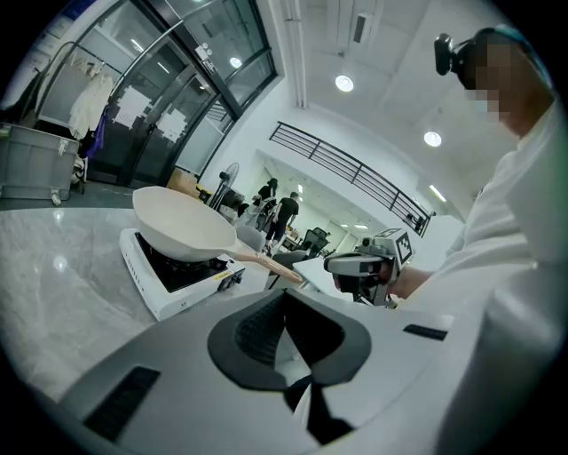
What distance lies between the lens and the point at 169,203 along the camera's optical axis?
1.216 ft

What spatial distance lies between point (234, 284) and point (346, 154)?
15.092 feet

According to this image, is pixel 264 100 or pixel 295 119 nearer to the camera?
pixel 264 100

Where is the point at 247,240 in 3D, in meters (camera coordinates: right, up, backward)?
(-0.311, -0.129, -1.128)

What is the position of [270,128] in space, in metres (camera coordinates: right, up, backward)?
(-0.433, 3.209, -3.869)

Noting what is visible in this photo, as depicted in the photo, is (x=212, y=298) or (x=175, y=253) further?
(x=212, y=298)

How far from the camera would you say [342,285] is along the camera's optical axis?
272 mm

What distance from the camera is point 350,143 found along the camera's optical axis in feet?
12.101

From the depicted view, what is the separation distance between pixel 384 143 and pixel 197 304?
18.682 feet

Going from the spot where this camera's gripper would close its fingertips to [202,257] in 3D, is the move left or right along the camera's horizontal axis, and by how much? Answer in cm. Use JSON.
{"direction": "left", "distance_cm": 18.7}

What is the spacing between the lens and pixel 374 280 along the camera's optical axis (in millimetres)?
242

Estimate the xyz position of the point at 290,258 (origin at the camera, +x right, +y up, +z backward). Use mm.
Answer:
(67, -303, -1217)

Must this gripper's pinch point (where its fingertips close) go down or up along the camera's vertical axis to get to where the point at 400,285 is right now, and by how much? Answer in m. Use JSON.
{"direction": "down", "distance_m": 0.092}

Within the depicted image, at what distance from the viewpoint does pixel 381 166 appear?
3525mm

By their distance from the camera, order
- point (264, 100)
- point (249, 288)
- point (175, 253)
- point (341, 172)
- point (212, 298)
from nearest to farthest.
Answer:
point (175, 253)
point (212, 298)
point (249, 288)
point (264, 100)
point (341, 172)

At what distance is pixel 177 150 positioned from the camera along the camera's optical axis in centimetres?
207.9

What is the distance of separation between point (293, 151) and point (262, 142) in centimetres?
109.9

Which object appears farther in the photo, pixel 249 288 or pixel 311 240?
pixel 311 240

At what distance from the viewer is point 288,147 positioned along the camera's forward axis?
155.45 inches

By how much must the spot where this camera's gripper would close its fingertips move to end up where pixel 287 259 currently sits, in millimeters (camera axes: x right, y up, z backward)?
(34, -253, -1088)

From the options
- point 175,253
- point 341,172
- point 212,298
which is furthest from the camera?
point 341,172

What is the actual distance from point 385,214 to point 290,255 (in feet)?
12.970

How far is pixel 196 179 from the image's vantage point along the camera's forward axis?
8.309ft

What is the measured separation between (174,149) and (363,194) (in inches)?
193.46

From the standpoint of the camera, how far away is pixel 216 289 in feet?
1.185

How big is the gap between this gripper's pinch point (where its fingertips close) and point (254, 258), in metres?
0.233

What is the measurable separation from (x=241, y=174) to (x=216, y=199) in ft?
4.855
